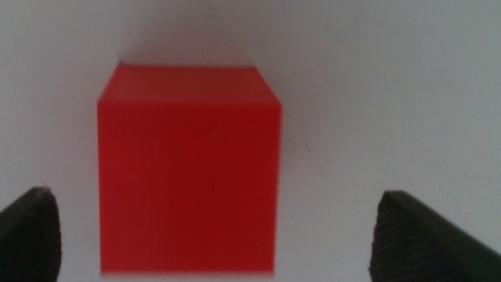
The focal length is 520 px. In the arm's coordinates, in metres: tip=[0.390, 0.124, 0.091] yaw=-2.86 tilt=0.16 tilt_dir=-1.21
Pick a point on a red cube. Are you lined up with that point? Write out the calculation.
Red cube: pixel (189, 168)
Going straight down, the gripper lands at: (215, 180)
Offset right in the image ≈ -0.008 m
Offset up in the image ≈ 0.003 m
Image right, in the arm's axes = (cos(yaw), sin(yaw)) = (cos(-2.86), sin(-2.86)) = (-0.961, -0.278)
Image up, in the arm's axes = (-sin(yaw), cos(yaw)) = (0.278, -0.961)
Move = offset right × image right + offset up × image up = -0.008 × (-0.961, -0.278) + 0.003 × (0.278, -0.961) = (0.009, -0.001) m
Target = tip + move = (0.390, 0.124) + (0.009, -0.001) = (0.399, 0.123) m
Distance to move = √(0.009² + (-0.001)²) = 0.009 m
Lined up (within 0.02 m)? 0.009 < 0.02, so yes
